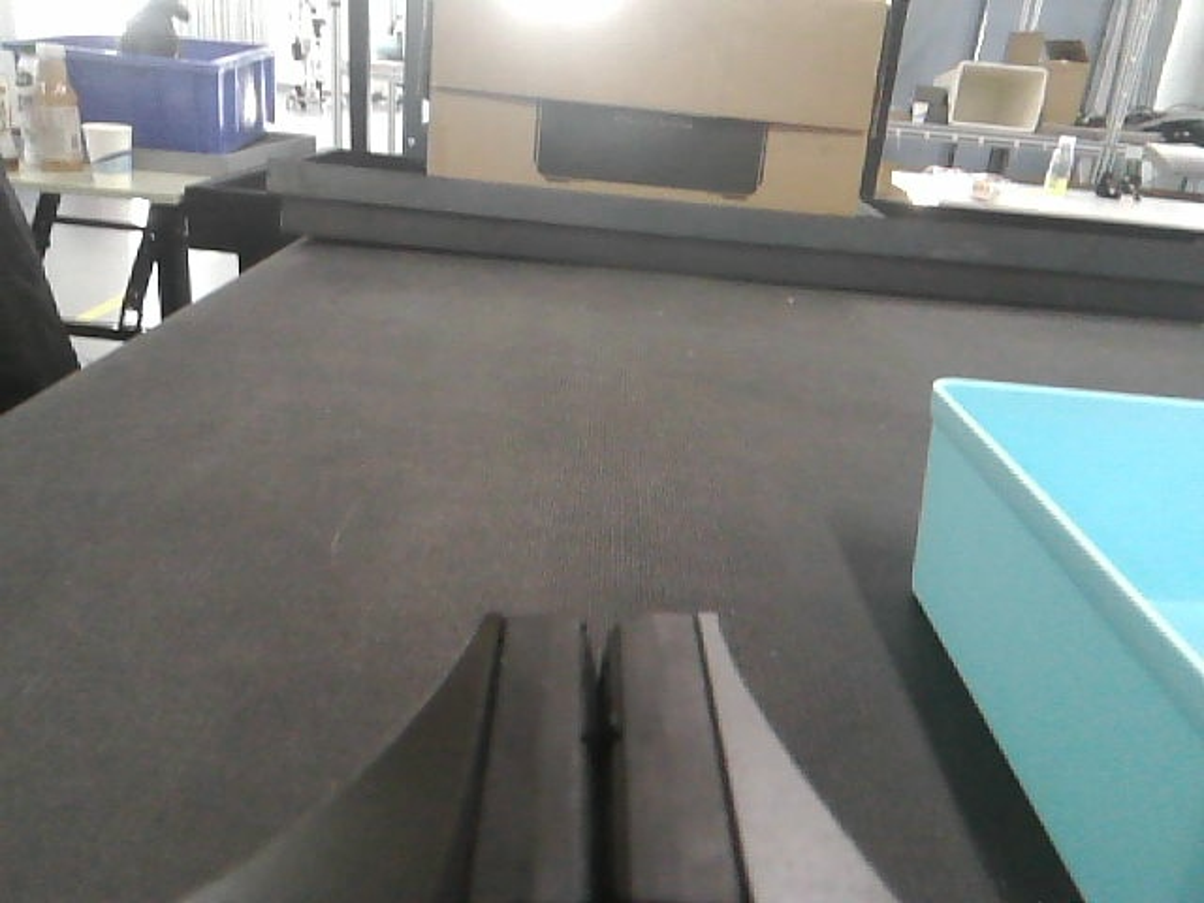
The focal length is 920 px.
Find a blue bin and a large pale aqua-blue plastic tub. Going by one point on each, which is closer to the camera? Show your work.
Blue bin: pixel (207, 102), depth ≈ 142.1 cm
Large pale aqua-blue plastic tub: pixel (1060, 574), depth ≈ 29.7 cm
Compare the depths: 29.7 < 142.1
Closer: large pale aqua-blue plastic tub
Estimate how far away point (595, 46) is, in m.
0.921
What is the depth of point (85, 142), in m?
1.431
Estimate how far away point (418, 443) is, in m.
0.545
